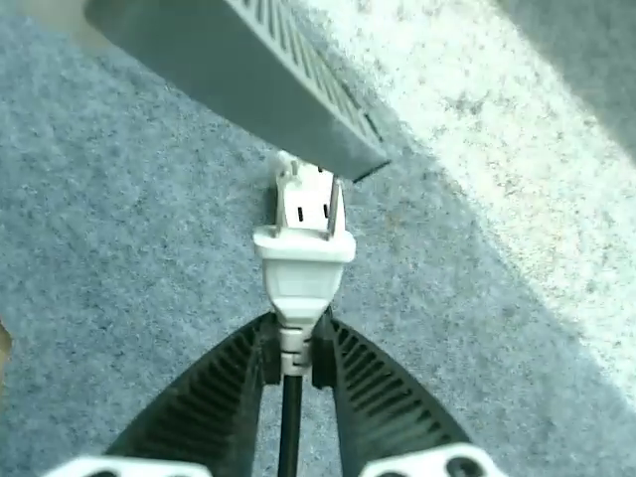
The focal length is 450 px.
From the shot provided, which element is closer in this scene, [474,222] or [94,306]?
[94,306]

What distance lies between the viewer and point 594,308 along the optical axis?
0.236 meters

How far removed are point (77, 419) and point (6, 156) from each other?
0.127 metres

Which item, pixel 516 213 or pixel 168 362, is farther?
pixel 516 213

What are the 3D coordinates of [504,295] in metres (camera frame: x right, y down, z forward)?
(0.090, 0.029, 0.230)

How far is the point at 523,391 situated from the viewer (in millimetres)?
227

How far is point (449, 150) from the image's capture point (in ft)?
0.768

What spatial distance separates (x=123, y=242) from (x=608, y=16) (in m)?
0.288

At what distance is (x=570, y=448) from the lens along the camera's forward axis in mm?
228

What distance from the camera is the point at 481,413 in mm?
224

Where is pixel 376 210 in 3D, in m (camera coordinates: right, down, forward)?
(0.024, -0.015, 0.227)

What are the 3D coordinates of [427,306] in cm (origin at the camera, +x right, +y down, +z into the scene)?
(5.0, 3.4, 22.5)

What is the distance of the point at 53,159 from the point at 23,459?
139 mm

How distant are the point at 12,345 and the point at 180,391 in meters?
0.158

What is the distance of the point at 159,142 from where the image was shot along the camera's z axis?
0.718 feet

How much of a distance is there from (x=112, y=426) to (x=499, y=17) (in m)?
0.285

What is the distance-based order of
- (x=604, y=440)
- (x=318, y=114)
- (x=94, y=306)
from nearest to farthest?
1. (x=318, y=114)
2. (x=94, y=306)
3. (x=604, y=440)

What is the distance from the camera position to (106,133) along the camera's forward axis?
0.710ft

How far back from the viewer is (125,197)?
0.215 meters

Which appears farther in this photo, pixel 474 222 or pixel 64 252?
pixel 474 222

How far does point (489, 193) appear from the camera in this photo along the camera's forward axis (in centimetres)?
23.4

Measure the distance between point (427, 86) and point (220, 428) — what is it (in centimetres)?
20.4

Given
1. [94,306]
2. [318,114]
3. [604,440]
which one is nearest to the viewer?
[318,114]
